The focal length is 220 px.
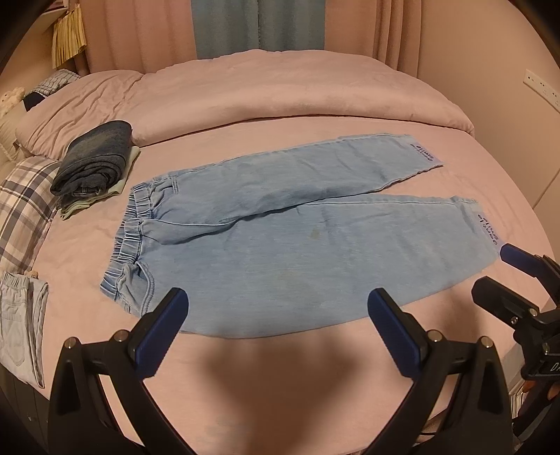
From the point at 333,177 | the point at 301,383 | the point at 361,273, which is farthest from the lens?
the point at 333,177

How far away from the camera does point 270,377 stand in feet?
0.513

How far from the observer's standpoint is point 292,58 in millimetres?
680

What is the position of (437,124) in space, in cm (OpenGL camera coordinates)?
(48.0, 31.7, -45.3)

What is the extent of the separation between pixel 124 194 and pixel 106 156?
9.7 cm

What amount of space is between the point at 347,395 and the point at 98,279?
0.372 meters

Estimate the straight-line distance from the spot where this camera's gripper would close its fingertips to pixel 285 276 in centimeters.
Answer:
8.4

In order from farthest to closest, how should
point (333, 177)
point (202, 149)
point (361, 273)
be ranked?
point (202, 149), point (333, 177), point (361, 273)

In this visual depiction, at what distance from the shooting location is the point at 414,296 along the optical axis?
0.590 feet

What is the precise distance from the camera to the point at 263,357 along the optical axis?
0.552ft

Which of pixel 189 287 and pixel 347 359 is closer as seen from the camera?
pixel 347 359

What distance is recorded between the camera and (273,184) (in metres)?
0.305

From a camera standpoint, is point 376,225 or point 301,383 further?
point 376,225

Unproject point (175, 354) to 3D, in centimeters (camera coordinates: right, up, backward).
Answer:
(-10.5, -12.7, -17.2)

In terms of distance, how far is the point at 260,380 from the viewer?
0.155 metres

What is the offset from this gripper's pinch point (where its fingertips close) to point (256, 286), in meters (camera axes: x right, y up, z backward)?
(-0.023, -0.024, -0.080)

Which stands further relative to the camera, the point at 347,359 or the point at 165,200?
the point at 165,200

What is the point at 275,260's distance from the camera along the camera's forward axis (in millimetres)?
226

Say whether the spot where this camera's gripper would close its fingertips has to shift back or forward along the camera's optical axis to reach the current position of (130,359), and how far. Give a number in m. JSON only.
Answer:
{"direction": "back", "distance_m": 0.082}

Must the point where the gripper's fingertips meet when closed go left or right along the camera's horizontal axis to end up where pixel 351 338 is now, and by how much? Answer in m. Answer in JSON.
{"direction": "right", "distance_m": 0.066}

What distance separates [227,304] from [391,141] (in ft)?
1.348

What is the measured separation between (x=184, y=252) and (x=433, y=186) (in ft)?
1.296

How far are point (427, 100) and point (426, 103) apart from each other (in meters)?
0.016

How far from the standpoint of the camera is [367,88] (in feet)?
1.461

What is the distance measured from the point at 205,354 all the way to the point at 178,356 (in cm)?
3.1

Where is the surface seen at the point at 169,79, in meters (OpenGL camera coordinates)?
(-0.460, 0.632, -0.649)

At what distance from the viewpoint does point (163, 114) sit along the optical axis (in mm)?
434
